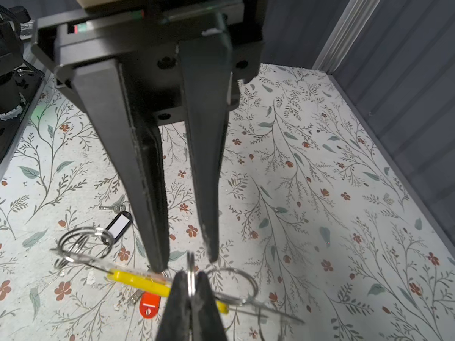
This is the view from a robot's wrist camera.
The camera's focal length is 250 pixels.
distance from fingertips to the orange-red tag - 0.247 m
